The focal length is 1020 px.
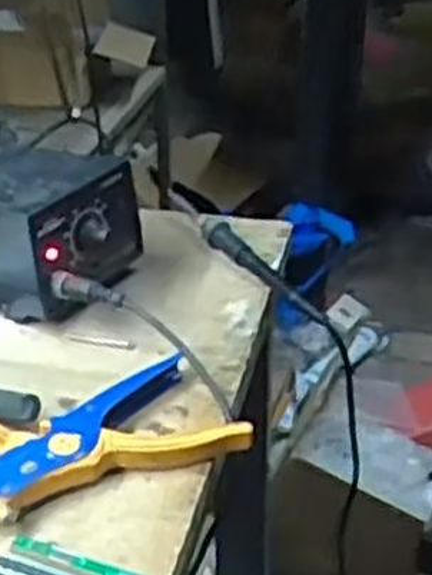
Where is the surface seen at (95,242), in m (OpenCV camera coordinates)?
(-0.086, -0.032, 0.722)

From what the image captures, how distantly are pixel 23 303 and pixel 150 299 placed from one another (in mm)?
92

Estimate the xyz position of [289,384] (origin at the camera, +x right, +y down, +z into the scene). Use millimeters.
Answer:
(131, 173, 1832)

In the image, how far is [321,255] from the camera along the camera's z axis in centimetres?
198.0

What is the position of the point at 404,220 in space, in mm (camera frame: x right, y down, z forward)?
(424, -150, 2328)

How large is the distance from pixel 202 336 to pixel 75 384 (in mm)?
98

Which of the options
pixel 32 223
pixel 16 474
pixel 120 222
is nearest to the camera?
pixel 16 474

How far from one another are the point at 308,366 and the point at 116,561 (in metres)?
1.331

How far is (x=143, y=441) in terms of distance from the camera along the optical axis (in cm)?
58.5

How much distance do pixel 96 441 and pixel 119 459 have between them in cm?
1.8

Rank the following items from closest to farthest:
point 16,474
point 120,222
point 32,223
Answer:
1. point 16,474
2. point 32,223
3. point 120,222

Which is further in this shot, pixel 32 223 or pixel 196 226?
pixel 196 226

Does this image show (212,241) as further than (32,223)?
Yes

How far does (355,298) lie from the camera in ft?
6.800

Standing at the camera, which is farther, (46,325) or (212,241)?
(212,241)

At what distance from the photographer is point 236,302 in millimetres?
737

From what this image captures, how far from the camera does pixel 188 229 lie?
0.823 metres

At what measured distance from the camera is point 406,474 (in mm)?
1365

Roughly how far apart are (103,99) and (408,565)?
30.49 inches

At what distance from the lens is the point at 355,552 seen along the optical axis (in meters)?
1.266

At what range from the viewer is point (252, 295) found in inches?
29.39

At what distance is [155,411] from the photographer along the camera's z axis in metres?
0.634

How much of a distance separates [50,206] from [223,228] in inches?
6.61
